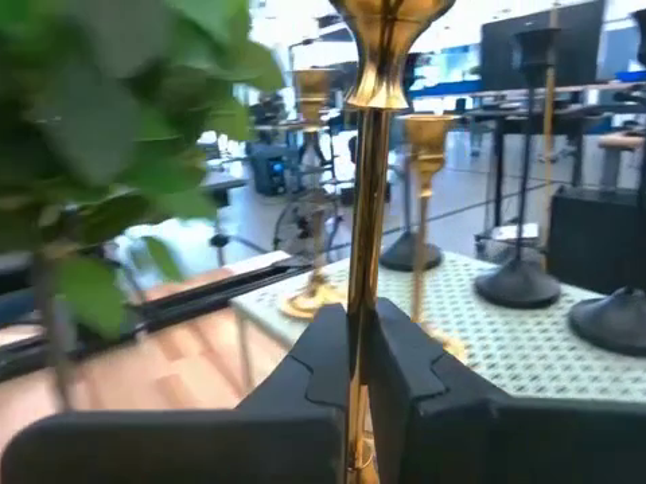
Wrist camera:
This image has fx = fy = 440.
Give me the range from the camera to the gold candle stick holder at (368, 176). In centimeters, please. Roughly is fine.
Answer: About 9 cm.
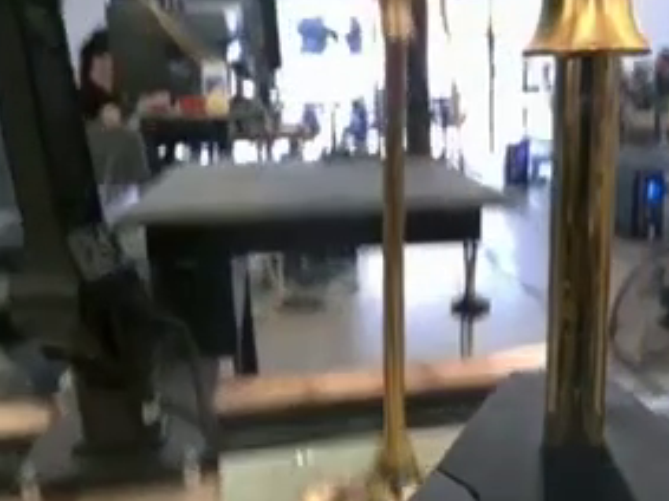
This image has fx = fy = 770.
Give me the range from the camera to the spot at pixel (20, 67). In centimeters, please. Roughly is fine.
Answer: About 51 cm.
